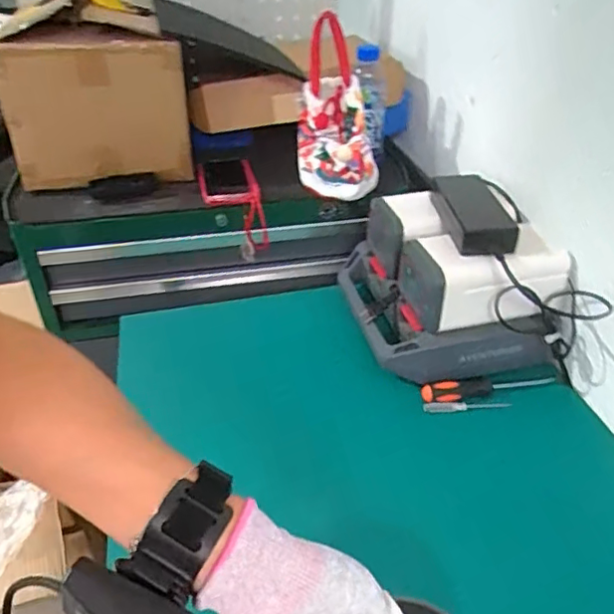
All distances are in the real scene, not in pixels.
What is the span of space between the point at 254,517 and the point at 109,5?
834 mm

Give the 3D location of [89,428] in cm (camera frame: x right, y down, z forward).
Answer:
(-11.4, 6.3, 30.1)

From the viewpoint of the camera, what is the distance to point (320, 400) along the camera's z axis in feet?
3.525

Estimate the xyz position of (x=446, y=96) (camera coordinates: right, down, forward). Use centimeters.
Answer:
(25.1, -38.0, 103.1)

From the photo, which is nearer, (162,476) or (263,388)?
(162,476)

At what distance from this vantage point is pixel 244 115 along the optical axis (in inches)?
38.91

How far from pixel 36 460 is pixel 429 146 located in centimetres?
97.5

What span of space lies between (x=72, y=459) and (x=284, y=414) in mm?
790

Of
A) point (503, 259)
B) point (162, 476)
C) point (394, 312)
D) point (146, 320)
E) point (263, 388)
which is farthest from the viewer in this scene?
point (263, 388)

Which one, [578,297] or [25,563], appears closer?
[578,297]

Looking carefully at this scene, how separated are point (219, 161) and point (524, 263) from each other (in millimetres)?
587

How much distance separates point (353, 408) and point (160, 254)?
1.459 ft

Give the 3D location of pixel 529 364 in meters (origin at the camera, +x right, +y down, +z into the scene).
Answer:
(0.300, 0.078, 0.774)

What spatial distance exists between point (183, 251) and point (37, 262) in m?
0.226

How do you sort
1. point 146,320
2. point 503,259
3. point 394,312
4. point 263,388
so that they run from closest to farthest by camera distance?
point 503,259 < point 394,312 < point 146,320 < point 263,388

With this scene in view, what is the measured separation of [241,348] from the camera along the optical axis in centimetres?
102.6

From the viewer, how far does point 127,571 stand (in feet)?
0.983

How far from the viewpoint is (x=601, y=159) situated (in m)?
1.046

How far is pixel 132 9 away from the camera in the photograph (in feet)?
2.913

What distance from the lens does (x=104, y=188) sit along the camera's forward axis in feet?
3.132

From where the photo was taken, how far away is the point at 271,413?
3.547ft

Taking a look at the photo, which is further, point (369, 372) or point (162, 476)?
point (369, 372)

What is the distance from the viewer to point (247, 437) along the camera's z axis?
1.085m
